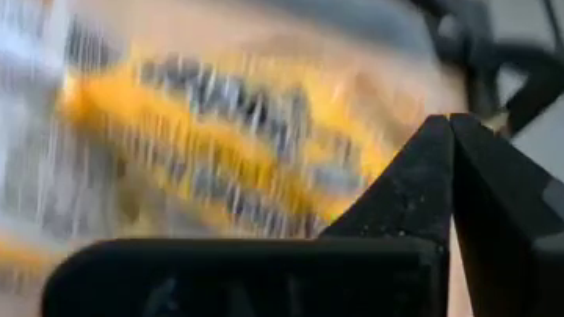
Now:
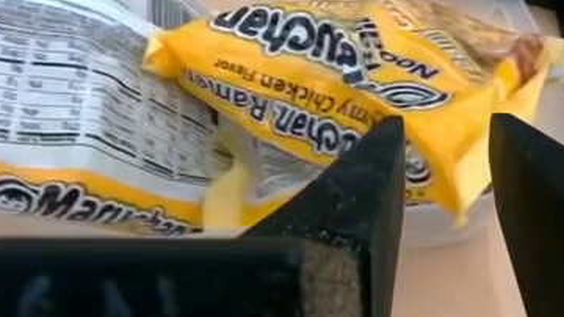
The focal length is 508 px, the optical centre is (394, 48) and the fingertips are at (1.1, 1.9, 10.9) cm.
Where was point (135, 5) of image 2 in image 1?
[52, 43]
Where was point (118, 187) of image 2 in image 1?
[13, 246]
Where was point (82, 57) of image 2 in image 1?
out of view
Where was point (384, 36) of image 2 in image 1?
[314, 113]
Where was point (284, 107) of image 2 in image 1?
[205, 169]
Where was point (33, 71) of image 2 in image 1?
out of view
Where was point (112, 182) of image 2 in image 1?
[7, 241]
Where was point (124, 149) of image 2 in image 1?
[25, 204]
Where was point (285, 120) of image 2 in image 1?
[205, 183]
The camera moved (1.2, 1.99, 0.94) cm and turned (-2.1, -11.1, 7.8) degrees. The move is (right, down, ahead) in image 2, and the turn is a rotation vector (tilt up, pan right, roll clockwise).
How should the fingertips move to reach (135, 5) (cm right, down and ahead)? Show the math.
Same point in image 1: (52, 43)
Lens distortion: small
Without the rotation = (52, 43) rotated by (2.1, 11.1, -7.8) degrees = (181, 61)
Disparity in y = 61 - 5 = 56 px
Pixels from centre = 61 - 48 = 13 px
Depth = (focal length · move down - pixels from centre · move ahead) / disparity = (508 · 1.99 - 13 · 0.94) / 56 = (1010.92 - 12.22) / 56 = 998.7 / 56 = 17.8 cm
Right of the camera = (x - centre x) · depth / focal length = (135 - 394) · 17.8 / 508 = -9.1 cm
Down from the camera = (y - centre y) · depth / focal length = (5 - 48) · 17.8 / 508 = -1.5 cm
From the fingertips = (right, down, depth) - fingertips = (-9.1, -1.5, 17.8) - (1.1, 1.9, 10.9) = (-10.2, -3.4, 6.9) cm
Between the fingers? no
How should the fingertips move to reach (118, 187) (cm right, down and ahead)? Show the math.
Same point in image 1: (13, 246)
Lens distortion: small
Without the rotation = (13, 246) rotated by (2.1, 11.1, -7.8) degrees = (177, 243)
Disparity in x = 177 - 118 = 59 px
Pixels from centre = 177 - 394 = -217 px
Depth = (focal length · move right - pixels from centre · move ahead) / disparity = (508 · 1.2 - (-217) · 0.94) / 59 = (609.6 - (-203.98)) / 59 = 813.58 / 59 = 13.8 cm
Right of the camera = (x - centre x) · depth / focal length = (118 - 394) · 13.8 / 508 = -7.5 cm
Down from the camera = (y - centre y) · depth / focal length = (187 - 48) · 13.8 / 508 = 3.8 cm
From the fingertips = (right, down, depth) - fingertips = (-7.5, 3.8, 13.8) - (1.1, 1.9, 10.9) = (-8.6, 1.9, 2.9) cm
Between the fingers? no
